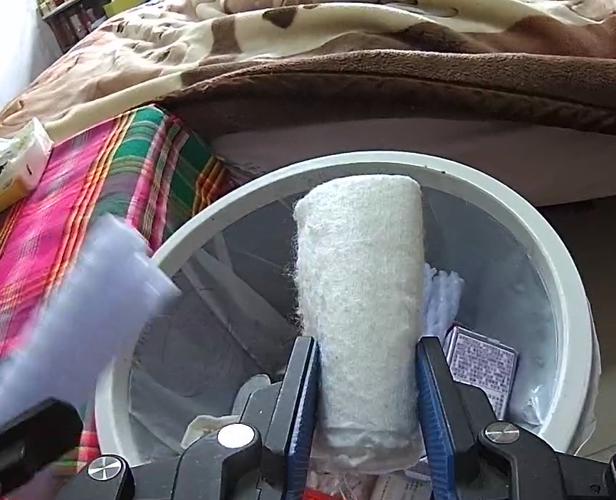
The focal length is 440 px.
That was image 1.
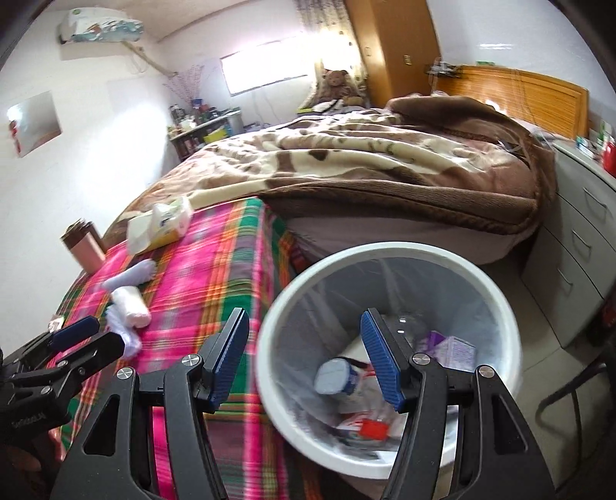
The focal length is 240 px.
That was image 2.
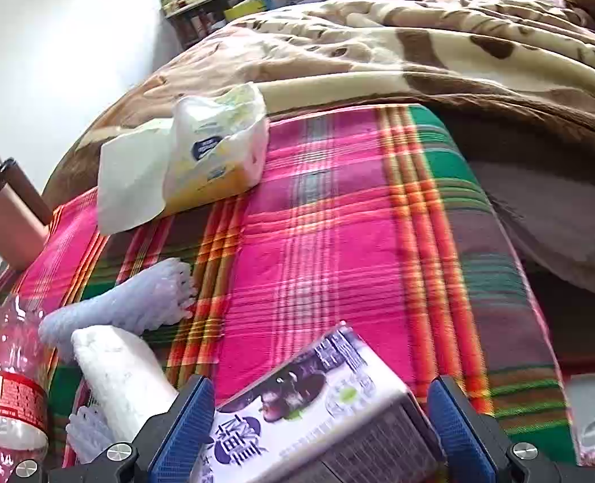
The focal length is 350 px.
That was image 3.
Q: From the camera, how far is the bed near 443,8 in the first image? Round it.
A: around 0.56 meters
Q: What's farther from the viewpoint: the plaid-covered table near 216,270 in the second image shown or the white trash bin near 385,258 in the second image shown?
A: the plaid-covered table
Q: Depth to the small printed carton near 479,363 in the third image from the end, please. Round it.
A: around 0.19 meters
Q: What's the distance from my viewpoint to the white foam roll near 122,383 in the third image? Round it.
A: around 0.13 meters
